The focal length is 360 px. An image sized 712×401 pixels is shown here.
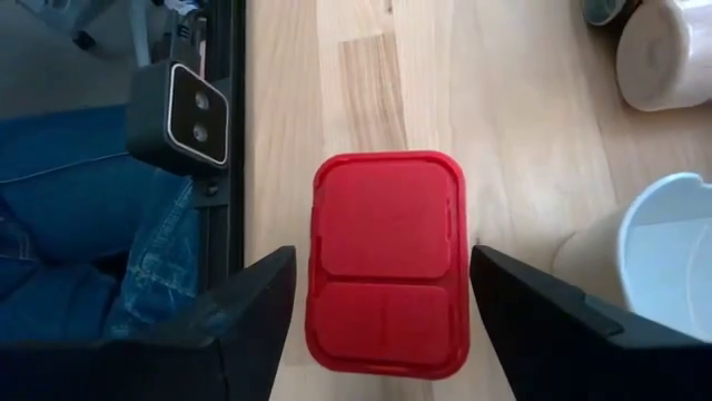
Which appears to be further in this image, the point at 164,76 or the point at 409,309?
the point at 164,76

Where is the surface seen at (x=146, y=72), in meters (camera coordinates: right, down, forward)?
(-0.098, -0.060, 0.170)

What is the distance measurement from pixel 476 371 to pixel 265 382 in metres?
0.140

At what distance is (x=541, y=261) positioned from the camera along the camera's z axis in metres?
0.175

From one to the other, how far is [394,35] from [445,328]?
0.590ft

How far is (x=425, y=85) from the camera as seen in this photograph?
0.208 meters

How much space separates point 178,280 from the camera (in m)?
0.343

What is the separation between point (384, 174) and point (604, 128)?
13.4cm

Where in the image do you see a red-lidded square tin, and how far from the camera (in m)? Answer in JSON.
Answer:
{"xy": [385, 262], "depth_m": 0.110}

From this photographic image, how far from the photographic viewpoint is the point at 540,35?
0.650 ft

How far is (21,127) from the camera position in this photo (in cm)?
45.1

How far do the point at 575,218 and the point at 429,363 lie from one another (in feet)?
0.390

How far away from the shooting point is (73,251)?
44.8 cm

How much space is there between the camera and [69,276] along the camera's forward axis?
443 mm

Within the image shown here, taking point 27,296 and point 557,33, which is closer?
point 557,33

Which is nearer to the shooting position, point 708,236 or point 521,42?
point 708,236

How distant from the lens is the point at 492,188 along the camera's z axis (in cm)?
18.8

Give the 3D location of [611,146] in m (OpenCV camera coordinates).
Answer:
(0.127, -0.026, 0.177)
